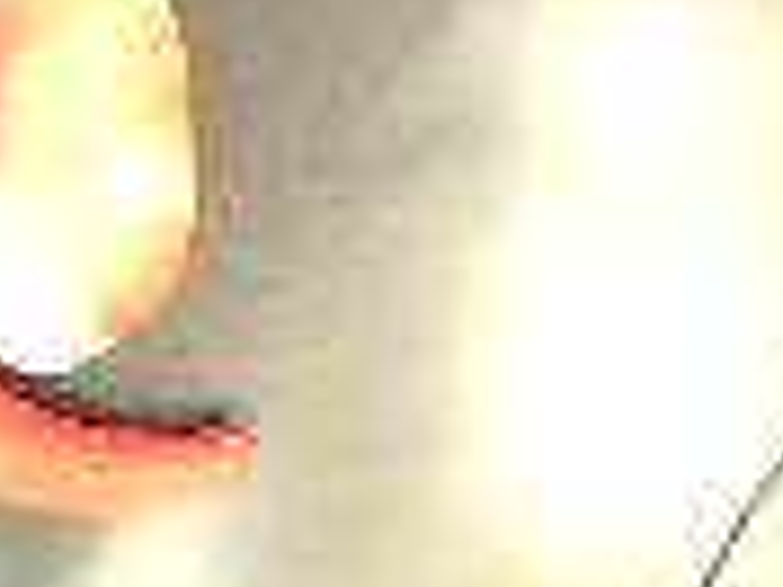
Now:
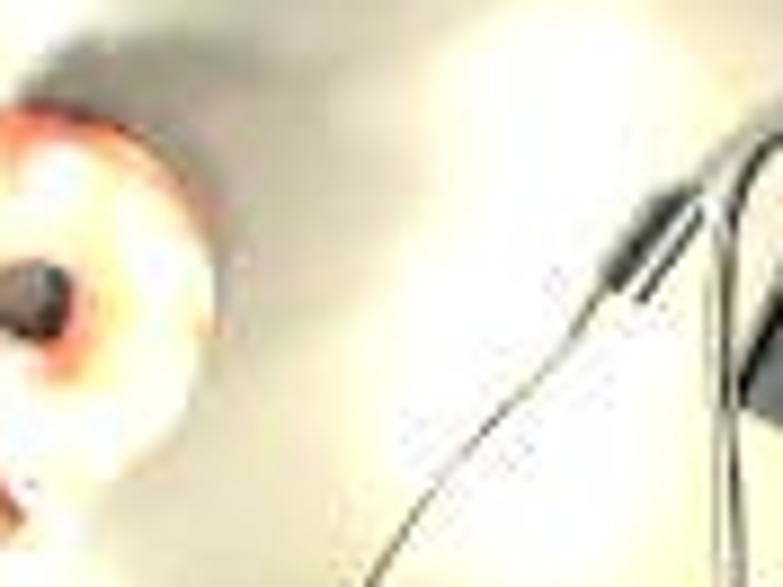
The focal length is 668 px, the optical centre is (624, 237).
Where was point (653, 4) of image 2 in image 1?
out of view
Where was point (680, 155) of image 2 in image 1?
out of view
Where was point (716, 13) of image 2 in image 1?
out of view
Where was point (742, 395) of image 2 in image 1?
out of view
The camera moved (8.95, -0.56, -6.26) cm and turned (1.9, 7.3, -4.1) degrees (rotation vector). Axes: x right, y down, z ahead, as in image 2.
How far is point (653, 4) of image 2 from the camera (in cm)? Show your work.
Match in image 1: out of view, so can't triangulate
Depth ≈ 32.1 cm
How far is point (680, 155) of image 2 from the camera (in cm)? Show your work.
Match in image 1: out of view, so can't triangulate
Depth ≈ 34.1 cm
